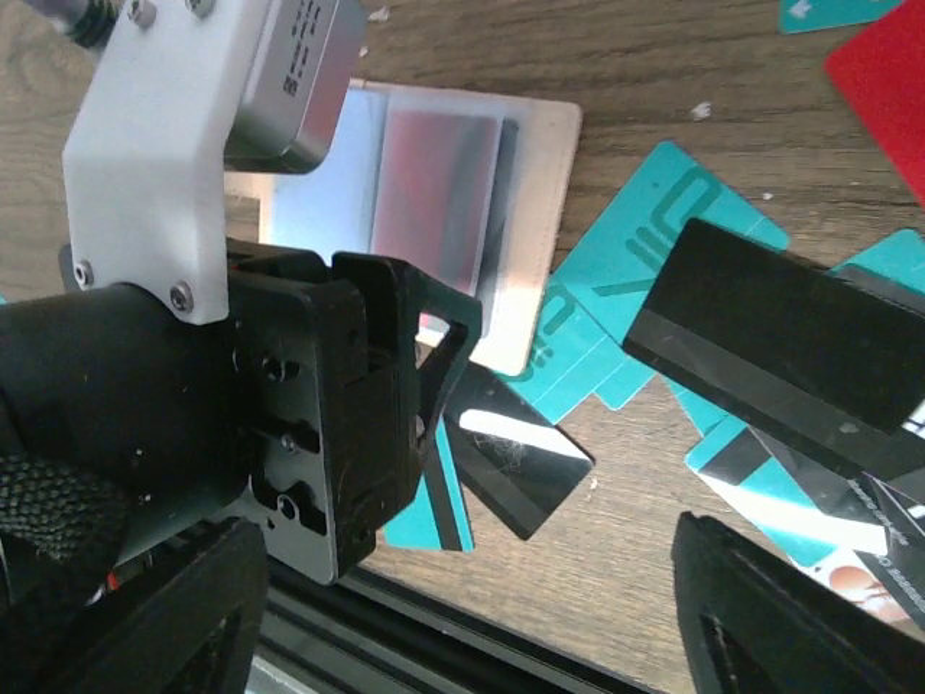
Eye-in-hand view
How far must the arm move sideways so the gripper is aligned with the red card? Use a full sentence.
Answer:
To be in line with the red card, the fingertips should slide 11.7 cm right.
Tell me the distance from the viewpoint to the red card. Use a full sentence.
Answer:
The range from the camera to the red card is 16.0 cm.
Q: Based on the wrist camera image, which vertical direction must the end effector shift to point directly at the red card? Use a full sentence.
Answer:
In the wrist camera frame, the gripper points at the red card by going up.
